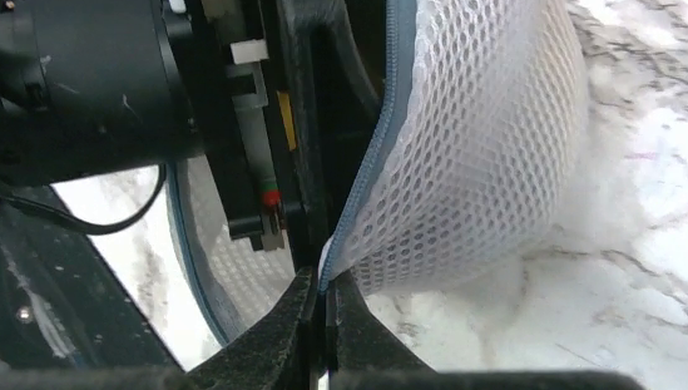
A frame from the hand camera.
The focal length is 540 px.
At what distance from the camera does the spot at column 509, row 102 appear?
145 millimetres
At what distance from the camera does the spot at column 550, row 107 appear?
154 millimetres
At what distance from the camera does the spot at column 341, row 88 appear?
117 millimetres
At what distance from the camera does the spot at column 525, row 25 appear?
142 millimetres
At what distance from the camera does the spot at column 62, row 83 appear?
135 millimetres
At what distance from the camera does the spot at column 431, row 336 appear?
237 millimetres
